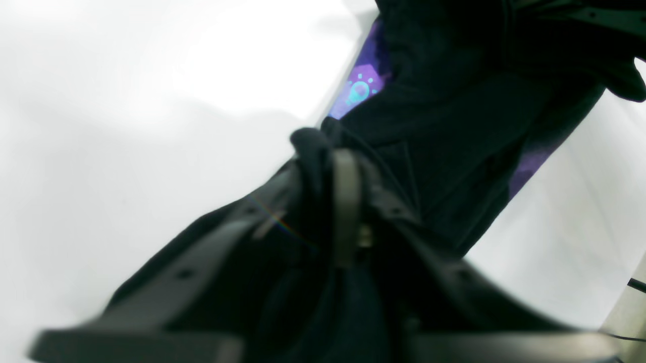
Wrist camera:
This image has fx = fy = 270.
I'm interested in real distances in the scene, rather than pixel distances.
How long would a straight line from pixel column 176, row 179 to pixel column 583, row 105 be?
0.23 m
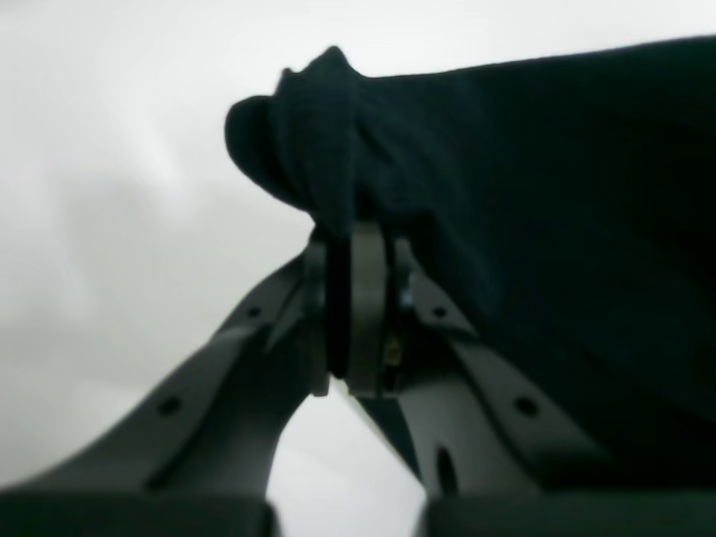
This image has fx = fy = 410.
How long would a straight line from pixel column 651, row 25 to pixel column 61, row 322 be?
0.46 m
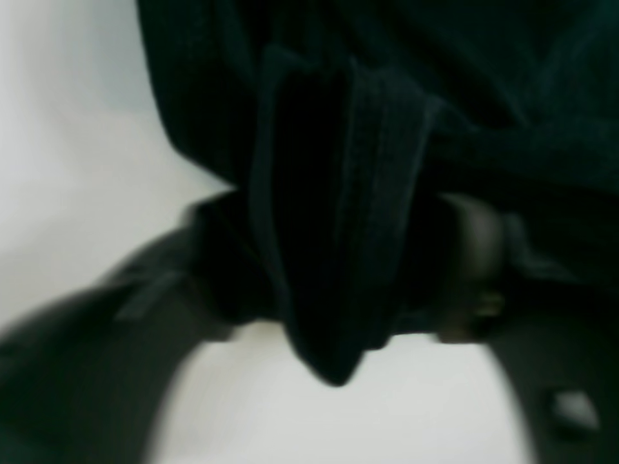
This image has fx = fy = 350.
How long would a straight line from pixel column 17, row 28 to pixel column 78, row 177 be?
0.05 m
